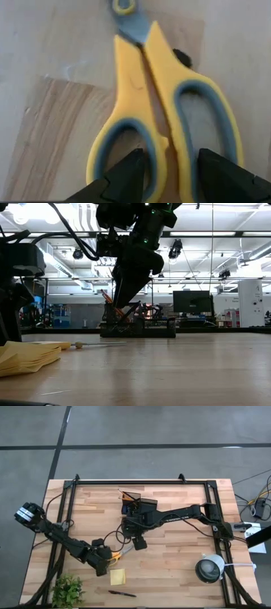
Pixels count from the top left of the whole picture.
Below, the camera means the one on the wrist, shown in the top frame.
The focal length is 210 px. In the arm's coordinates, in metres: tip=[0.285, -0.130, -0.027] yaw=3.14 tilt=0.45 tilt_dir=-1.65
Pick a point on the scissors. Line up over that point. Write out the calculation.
Scissors: at (180, 132)
Going straight down, the gripper lands at: (172, 156)
Gap right in the picture: about 0.002 m
Gap up in the picture: about 0.012 m
Picture right, in the arm's axes = (cos(yaw), sin(yaw)) = (cos(3.14), sin(3.14)) = (-1.000, 0.002)
Picture up, in the arm's axes = (-sin(yaw), cos(yaw)) = (-0.002, -1.000)
Move = gap right * picture right + gap up * picture up = 0.002 * (-1.000, 0.002) + 0.012 * (-0.002, -1.000) = (-0.002, -0.012) m
Target = tip + move = (0.285, -0.130) + (-0.002, -0.012) = (0.283, -0.142) m
Distance to move = sqrt((-0.002)^2 + (-0.012)^2) = 0.012 m
Already lined up (within 0.02 m)? 0.012 < 0.02, so yes
